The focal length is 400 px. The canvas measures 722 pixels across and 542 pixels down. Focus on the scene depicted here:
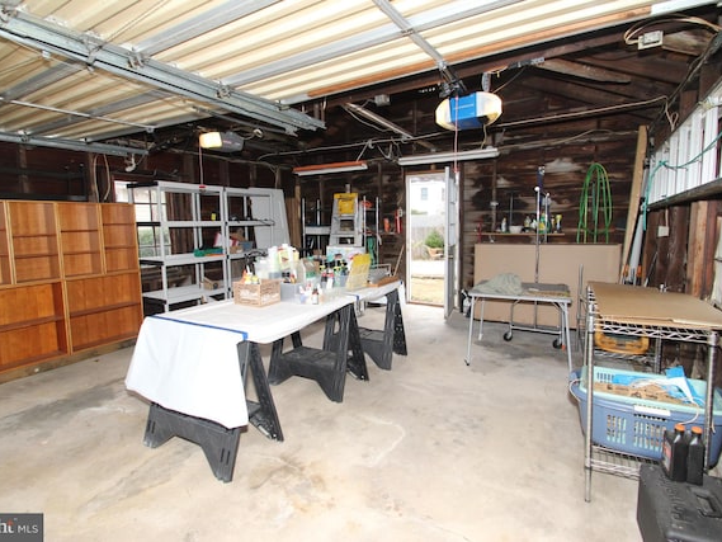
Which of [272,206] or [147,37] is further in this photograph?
[272,206]

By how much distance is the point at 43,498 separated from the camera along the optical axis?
7.05ft

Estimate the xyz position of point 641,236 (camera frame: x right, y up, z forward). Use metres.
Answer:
(3.23, 0.39, 4.55)

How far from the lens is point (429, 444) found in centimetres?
261

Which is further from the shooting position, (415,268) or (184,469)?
(415,268)

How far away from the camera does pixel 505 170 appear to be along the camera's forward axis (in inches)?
231

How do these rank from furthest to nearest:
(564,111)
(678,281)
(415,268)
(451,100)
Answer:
(415,268)
(564,111)
(678,281)
(451,100)

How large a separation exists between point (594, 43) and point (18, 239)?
5323 millimetres

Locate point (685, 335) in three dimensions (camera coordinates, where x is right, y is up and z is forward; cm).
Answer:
(168, -33, 204)

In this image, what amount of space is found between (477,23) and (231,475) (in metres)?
2.82

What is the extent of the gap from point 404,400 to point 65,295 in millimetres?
3731

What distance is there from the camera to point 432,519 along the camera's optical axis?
196 centimetres

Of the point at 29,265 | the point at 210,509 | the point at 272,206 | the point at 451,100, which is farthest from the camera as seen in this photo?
the point at 272,206

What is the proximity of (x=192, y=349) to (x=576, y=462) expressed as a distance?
2.39 meters

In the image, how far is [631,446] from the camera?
2.13 m

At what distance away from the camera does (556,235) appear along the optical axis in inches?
218

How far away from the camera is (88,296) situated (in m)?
4.56

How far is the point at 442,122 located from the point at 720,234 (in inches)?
81.1

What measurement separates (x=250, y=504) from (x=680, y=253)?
382 centimetres

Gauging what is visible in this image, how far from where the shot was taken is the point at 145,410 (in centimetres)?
313

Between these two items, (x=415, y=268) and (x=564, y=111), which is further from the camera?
(x=415, y=268)

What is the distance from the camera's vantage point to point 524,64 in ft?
8.81

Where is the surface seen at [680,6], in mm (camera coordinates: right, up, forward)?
(1524, 1258, 1885)
